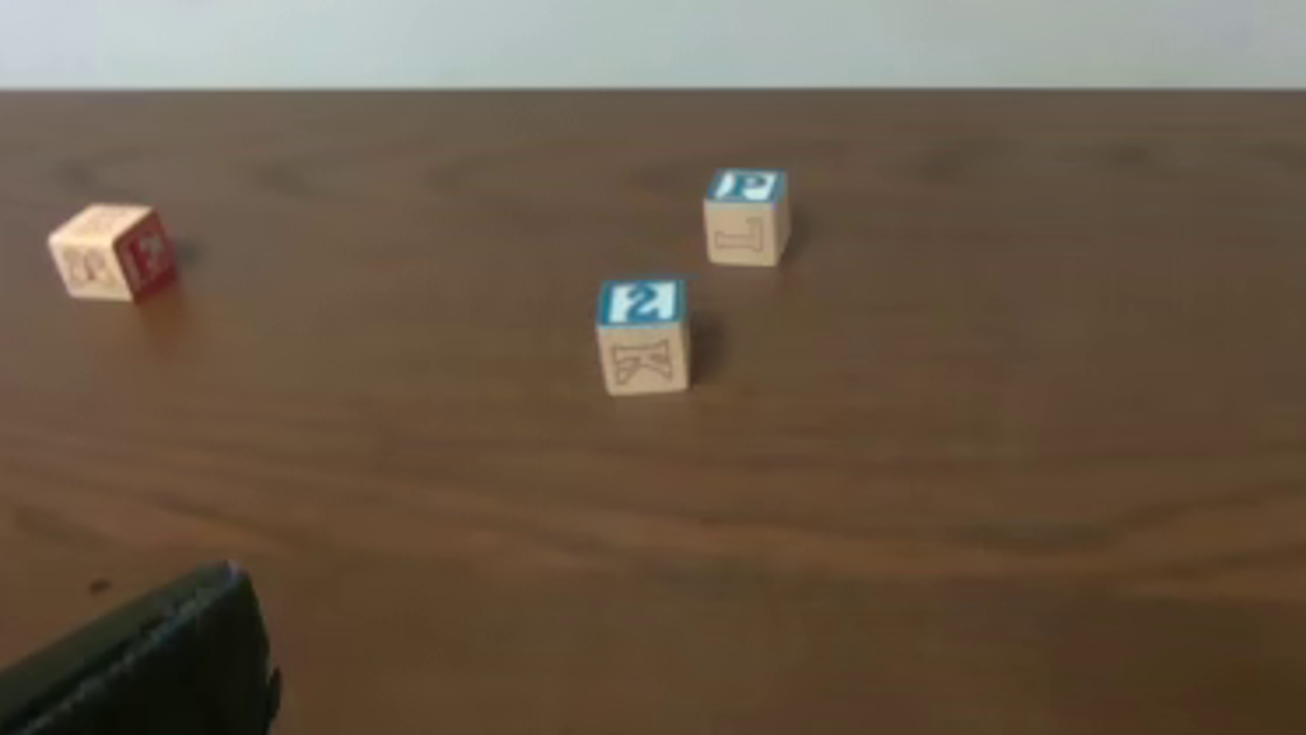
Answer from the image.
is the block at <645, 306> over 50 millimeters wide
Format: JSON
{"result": false}
